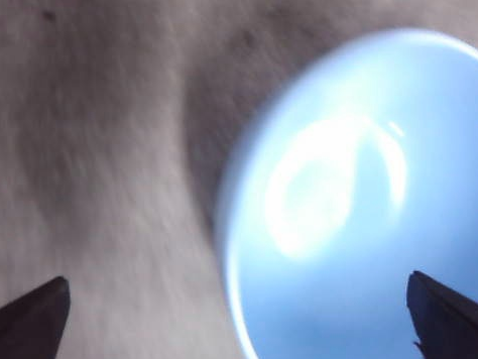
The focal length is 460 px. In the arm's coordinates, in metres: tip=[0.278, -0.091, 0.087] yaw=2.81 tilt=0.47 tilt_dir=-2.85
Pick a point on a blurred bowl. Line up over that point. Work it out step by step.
Blurred bowl: at (378, 223)
Where the gripper would land: (228, 275)
Offset right in the image ≈ 0.097 m
Offset up in the image ≈ -0.002 m
Image right, in the arm's axes = (cos(yaw), sin(yaw)) = (cos(2.81), sin(2.81)) = (-0.946, 0.326)
Image up, in the arm's axes = (-sin(yaw), cos(yaw)) = (-0.326, -0.946)
Move = offset right × image right + offset up × image up = 0.097 × (-0.946, 0.326) + (-0.002) × (-0.326, -0.946) = (-0.091, 0.034) m
Target = tip + move = (0.278, -0.091) + (-0.091, 0.034) = (0.187, -0.057) m
Length of the move = √((-0.091)² + 0.034²) = 0.097 m
Already lined up (within 0.02 m)? 0.097 ≥ 0.02, so no
